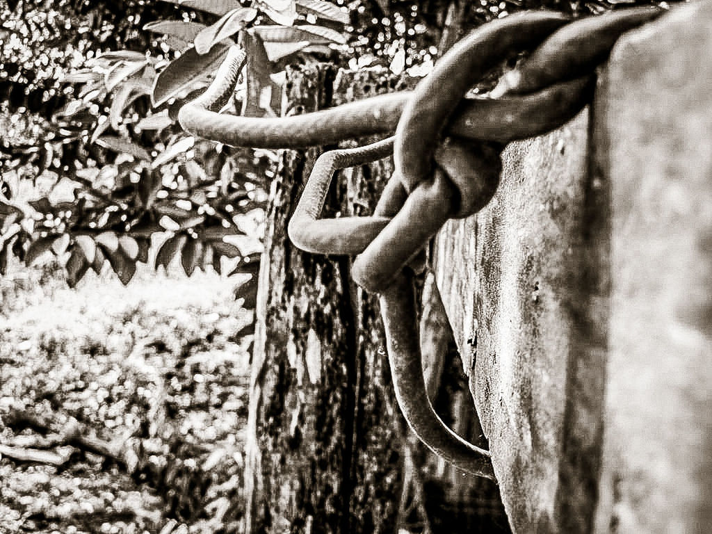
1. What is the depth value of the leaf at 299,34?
25.5 in
